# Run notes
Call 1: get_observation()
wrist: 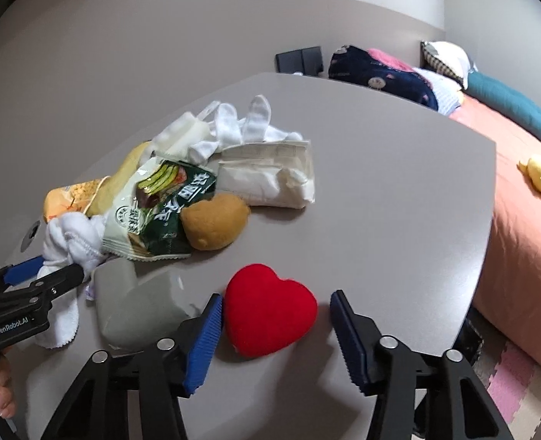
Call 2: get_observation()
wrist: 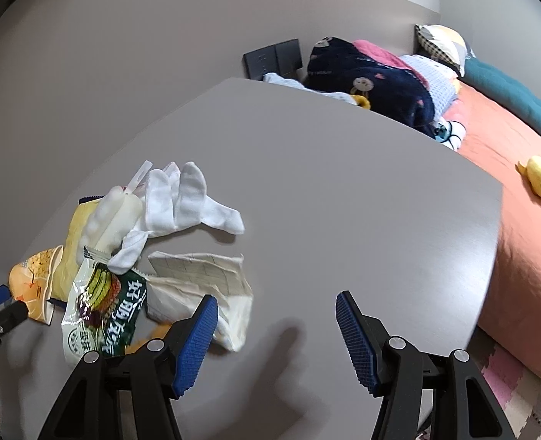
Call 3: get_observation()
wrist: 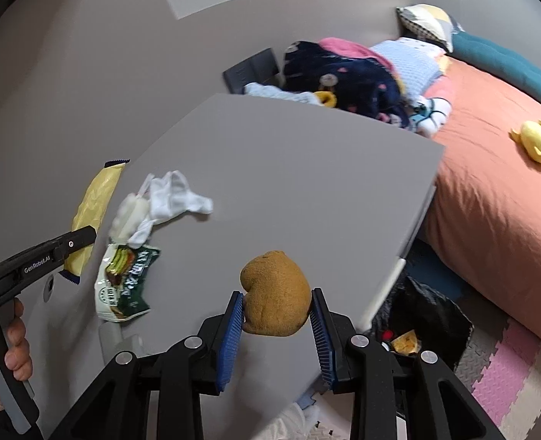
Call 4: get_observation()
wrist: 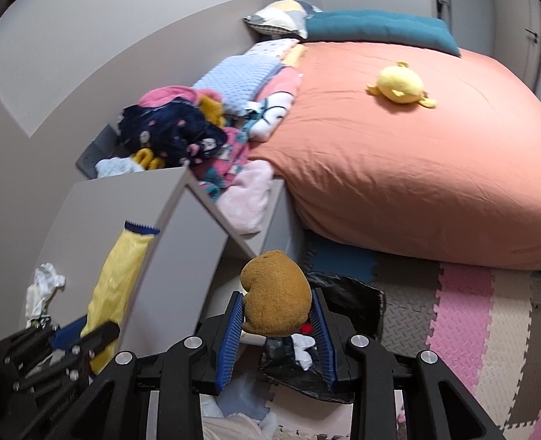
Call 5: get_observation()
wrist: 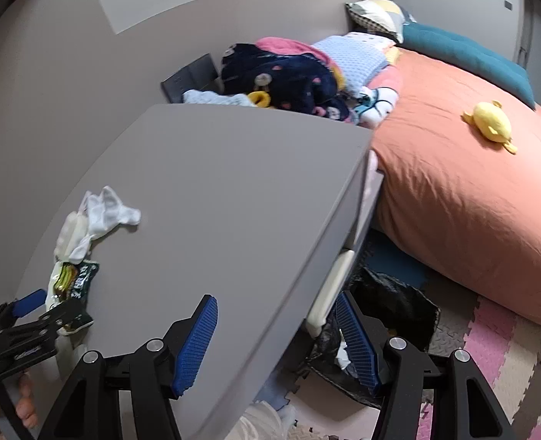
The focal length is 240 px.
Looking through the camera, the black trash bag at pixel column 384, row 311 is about 70.0cm away.
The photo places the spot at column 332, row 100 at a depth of 50.3cm.
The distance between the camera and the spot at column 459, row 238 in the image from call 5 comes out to 57.0cm.
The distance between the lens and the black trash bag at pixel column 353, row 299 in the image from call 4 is 67.5cm.
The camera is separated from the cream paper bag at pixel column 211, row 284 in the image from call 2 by 13.7cm.
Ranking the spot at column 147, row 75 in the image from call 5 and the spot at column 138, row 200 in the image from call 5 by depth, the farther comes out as the spot at column 147, row 75 in the image from call 5.
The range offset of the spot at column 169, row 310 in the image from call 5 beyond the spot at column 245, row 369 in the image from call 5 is 2.8cm.
